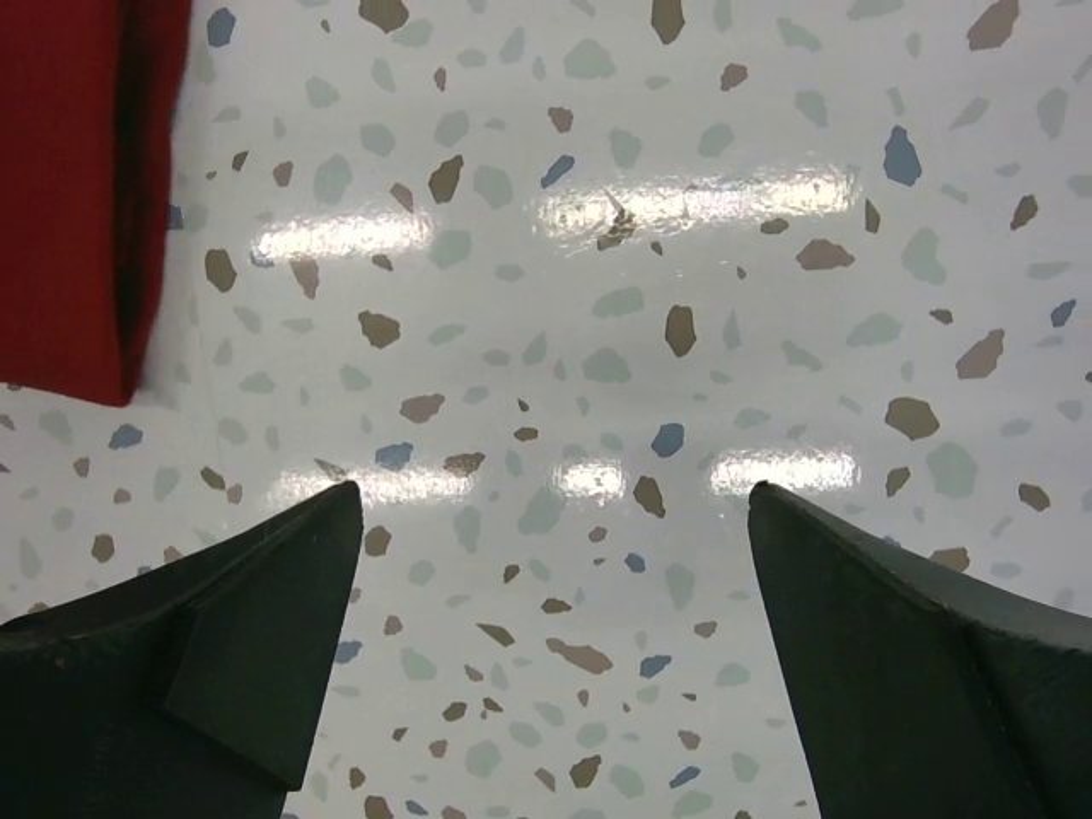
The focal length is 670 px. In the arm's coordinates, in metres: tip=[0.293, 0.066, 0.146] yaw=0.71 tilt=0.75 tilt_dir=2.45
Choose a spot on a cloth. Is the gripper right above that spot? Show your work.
Cloth: at (89, 67)
Where the gripper would land: (606, 419)
Error right in the picture ≈ -0.192 m
Error up in the picture ≈ 0.135 m
Picture right, in the arm's axes = (cos(yaw), sin(yaw)) = (cos(0.71), sin(0.71)) = (0.758, 0.652)
Picture up, in the arm's axes = (-sin(yaw), cos(yaw)) = (-0.652, 0.758)
Move = error right * picture right + error up * picture up = -0.192 * (0.758, 0.652) + 0.135 * (-0.652, 0.758) = (-0.234, -0.023) m
Target = tip + move = (0.293, 0.066) + (-0.234, -0.023) = (0.059, 0.043) m
Distance to move = sqrt((-0.234)^2 + (-0.023)^2) = 0.235 m
Lined up (within 0.02 m)? 0.235 >= 0.02, so no
